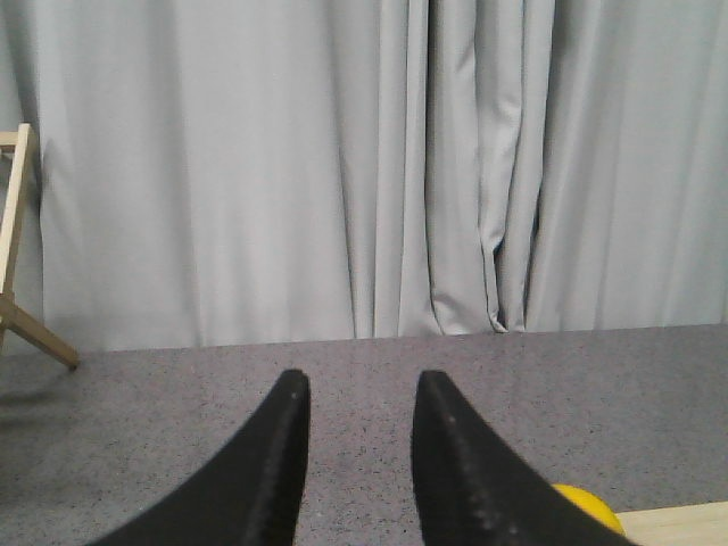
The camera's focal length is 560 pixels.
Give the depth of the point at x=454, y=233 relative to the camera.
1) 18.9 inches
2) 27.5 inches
2)
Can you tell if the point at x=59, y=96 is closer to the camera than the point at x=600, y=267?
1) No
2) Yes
2)
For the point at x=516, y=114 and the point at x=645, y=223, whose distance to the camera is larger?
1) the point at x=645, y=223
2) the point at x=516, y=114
1)
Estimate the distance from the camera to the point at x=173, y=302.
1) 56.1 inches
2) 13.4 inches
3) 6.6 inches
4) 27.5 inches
4)
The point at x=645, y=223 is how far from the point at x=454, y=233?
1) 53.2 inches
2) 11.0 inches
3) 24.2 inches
2)
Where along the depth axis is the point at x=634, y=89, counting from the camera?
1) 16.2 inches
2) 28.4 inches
2)
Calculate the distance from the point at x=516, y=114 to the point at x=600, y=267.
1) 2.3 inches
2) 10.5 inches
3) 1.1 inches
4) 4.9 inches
2)
